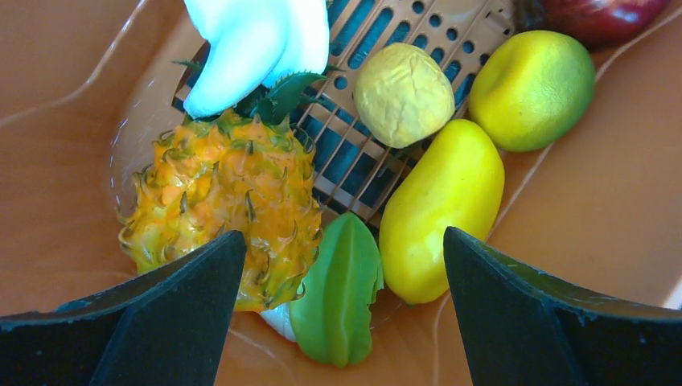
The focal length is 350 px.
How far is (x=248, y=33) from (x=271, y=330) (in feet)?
0.582

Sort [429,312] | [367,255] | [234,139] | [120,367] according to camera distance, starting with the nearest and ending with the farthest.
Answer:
[120,367] < [234,139] < [367,255] < [429,312]

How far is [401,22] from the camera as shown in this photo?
250 mm

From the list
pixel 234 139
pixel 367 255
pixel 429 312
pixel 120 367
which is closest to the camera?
pixel 120 367

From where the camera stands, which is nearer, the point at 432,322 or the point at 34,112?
the point at 34,112

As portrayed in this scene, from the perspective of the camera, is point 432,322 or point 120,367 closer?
point 120,367

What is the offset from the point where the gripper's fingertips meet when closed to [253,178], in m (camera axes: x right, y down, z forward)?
(-0.043, -0.026, 0.018)

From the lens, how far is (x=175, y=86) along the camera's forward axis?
0.762 ft

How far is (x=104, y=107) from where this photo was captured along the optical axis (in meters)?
0.218

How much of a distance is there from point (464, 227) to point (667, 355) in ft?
0.493

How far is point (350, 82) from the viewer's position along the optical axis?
24.7cm

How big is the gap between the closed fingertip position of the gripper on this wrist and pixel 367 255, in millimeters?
64

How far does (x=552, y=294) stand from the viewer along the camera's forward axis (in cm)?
7.8

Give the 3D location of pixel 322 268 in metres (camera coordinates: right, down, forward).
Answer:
(-0.014, 0.045, 0.211)

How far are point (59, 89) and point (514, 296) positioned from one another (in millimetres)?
235

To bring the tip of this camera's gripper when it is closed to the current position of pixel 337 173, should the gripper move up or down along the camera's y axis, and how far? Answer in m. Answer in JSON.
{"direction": "up", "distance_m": 0.034}

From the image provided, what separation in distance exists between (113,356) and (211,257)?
0.048m

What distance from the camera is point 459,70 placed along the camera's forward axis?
250mm

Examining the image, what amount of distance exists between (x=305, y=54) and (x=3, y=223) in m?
0.177

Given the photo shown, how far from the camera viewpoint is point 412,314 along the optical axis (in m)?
0.242

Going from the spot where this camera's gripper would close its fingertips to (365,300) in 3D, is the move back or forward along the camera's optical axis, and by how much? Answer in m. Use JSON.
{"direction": "forward", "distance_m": 0.058}

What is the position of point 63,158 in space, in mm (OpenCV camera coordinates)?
(-168, -21, 204)

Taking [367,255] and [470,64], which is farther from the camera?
[470,64]

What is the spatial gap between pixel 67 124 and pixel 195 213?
10.8 cm

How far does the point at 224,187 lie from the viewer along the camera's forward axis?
164 millimetres

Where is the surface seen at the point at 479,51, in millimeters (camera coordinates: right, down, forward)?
(96, -103, 248)

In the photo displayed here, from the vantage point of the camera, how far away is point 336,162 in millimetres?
255
